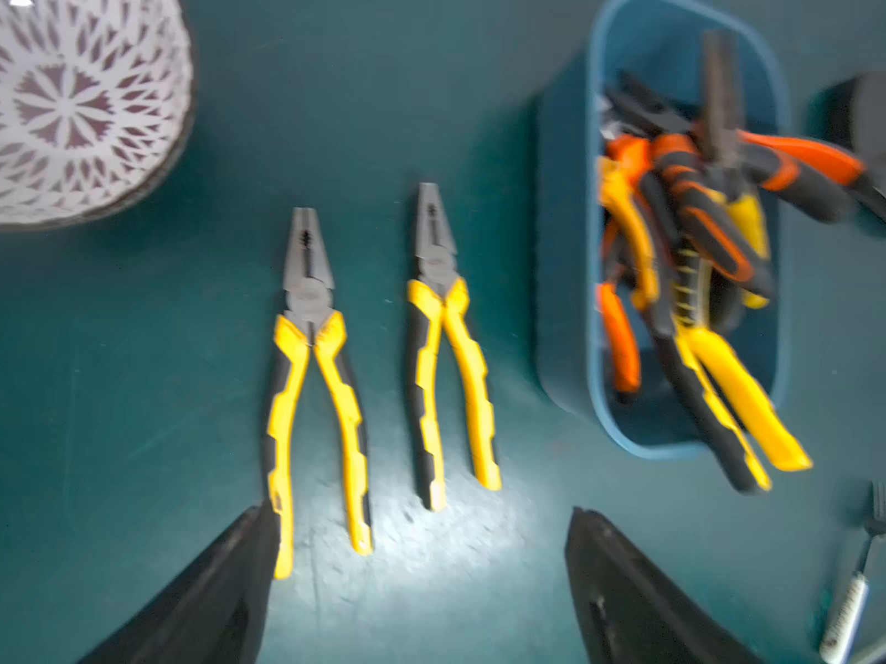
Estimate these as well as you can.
If the hand sits mid-frame, which side of it, left or right, has less room to spare because of the yellow-handled pliers at [309, 326]? Answer: left
Which direction, right or left as seen in the image, should the piled pliers at [689, 169] be nudged to get it farther from the yellow-handled pliers at [309, 326]? Answer: right
To shove the piled pliers at [689, 169] toward the middle of the image, which side of it do you press on, left or right? Answer: right
Which side of the photo, bottom or top, should a crop start from so that the yellow-handled pliers at [309, 326] disappears before the piled pliers at [689, 169]? Answer: bottom
Viewed upside down, would the piled pliers at [689, 169] look higher in the photo than the yellow-handled pliers at [309, 326]? Answer: no
